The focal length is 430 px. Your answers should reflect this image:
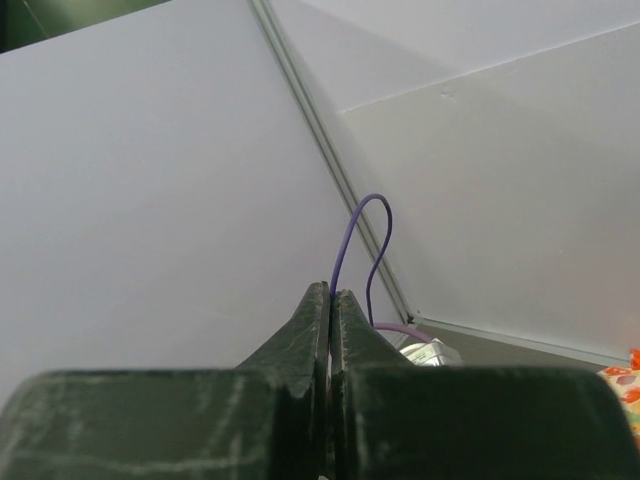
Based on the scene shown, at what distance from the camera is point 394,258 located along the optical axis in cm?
113.5

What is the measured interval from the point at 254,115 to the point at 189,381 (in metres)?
0.97

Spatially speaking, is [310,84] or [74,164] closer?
[74,164]

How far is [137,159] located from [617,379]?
0.95m

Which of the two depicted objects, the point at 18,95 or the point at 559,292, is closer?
the point at 18,95

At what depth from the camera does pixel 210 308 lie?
0.90 m

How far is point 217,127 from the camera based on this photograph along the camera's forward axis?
0.91m

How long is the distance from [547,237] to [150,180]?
744 mm

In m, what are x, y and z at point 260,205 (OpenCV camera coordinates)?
(-0.130, -0.076, 0.966)

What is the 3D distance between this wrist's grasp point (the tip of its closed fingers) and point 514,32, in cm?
63.9

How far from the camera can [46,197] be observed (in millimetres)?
739

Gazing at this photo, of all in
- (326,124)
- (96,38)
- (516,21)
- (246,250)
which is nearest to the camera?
(516,21)

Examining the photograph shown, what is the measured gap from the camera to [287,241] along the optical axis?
1.01 meters

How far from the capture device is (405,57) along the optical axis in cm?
77.8

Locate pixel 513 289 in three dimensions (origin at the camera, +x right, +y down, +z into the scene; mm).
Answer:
(411, 105, 894)

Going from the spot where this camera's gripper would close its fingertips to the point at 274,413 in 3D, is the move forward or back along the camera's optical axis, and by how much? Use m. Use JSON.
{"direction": "back", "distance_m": 0.110}

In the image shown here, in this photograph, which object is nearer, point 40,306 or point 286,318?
point 40,306

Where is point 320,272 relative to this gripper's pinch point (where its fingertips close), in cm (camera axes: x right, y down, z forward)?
(-0.2, 6.0, 91.3)

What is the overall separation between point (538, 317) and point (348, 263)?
0.46m

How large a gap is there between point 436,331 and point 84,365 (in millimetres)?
792

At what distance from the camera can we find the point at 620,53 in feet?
1.78

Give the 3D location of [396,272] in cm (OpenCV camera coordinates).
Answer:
(20.9, 8.9, 116.4)

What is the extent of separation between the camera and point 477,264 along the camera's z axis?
929 millimetres

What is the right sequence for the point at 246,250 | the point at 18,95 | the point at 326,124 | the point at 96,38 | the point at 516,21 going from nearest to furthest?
the point at 516,21, the point at 18,95, the point at 96,38, the point at 246,250, the point at 326,124

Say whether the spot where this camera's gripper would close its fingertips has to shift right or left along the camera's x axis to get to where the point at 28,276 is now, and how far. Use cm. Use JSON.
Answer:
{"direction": "left", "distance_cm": 48.1}

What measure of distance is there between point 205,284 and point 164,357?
0.16 m

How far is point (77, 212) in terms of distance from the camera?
765 mm
